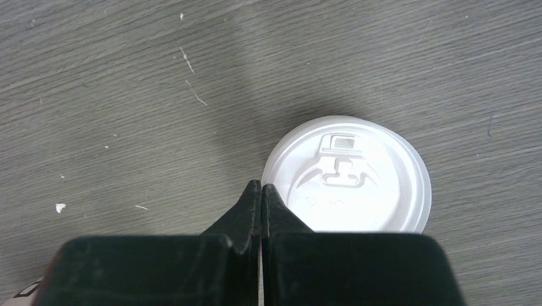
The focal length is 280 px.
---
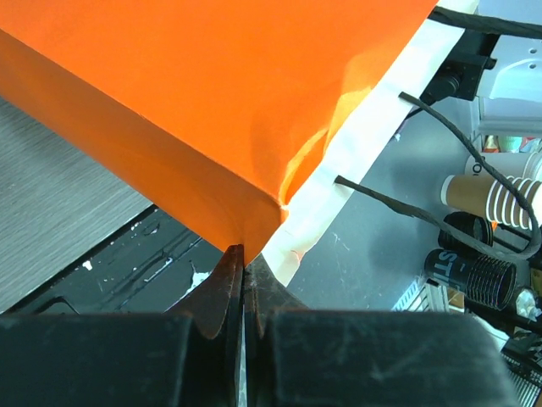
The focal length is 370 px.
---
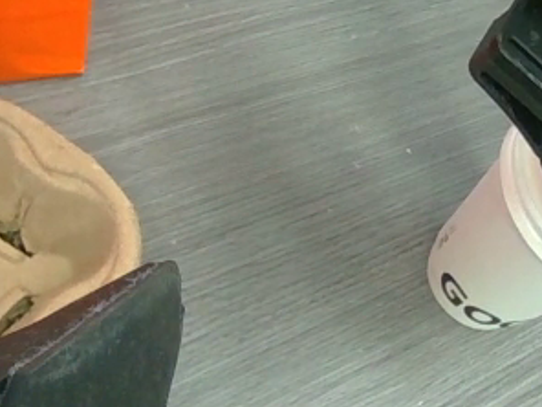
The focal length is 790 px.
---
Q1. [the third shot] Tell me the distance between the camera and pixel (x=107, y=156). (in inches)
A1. 15.8 inches.

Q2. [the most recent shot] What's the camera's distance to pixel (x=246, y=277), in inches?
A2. 15.5 inches.

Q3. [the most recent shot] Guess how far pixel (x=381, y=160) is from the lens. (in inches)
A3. 17.3 inches.

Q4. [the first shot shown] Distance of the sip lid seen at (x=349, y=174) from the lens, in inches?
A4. 5.9 inches.

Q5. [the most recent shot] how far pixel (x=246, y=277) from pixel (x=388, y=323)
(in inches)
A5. 3.0 inches.

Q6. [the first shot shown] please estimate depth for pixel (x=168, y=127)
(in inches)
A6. 7.3 inches.

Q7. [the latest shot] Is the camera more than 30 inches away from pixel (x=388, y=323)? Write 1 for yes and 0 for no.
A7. 0

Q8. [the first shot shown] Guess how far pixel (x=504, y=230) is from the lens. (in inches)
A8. 7.8 inches.

